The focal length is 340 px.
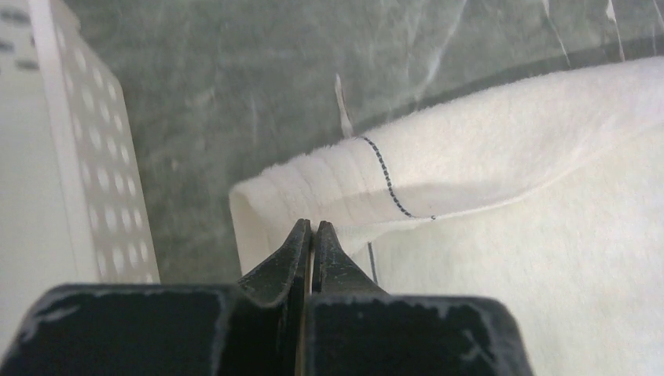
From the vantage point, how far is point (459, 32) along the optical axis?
222 mm

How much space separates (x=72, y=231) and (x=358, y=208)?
13.1cm

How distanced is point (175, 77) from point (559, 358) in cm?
28.9

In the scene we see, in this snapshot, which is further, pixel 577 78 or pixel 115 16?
pixel 577 78

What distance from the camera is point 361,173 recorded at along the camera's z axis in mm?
191

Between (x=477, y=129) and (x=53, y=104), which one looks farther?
(x=477, y=129)

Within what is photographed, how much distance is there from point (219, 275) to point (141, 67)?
11.8 cm

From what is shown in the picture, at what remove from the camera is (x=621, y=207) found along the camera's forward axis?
23.6 centimetres

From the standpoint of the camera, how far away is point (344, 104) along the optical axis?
0.20 meters

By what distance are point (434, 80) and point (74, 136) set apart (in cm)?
19.0

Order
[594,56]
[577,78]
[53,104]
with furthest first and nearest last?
[594,56] → [577,78] → [53,104]

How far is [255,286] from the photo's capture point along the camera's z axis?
0.261 feet

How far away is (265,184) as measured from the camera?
0.587 feet

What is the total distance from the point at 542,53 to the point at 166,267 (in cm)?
27.5

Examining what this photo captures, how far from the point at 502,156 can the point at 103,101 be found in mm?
213

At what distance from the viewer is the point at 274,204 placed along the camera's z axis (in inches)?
7.08

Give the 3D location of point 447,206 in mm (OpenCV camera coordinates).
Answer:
(70, 11, 205)

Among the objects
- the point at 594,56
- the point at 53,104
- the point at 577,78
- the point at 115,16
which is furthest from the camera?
the point at 594,56

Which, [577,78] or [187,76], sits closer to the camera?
[187,76]

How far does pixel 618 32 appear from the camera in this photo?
9.90 inches

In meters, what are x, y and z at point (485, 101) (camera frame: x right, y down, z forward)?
(0.095, -0.053, 0.209)

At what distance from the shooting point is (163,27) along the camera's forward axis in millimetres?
183

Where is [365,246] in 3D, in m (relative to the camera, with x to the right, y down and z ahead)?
(0.019, 0.034, 0.193)
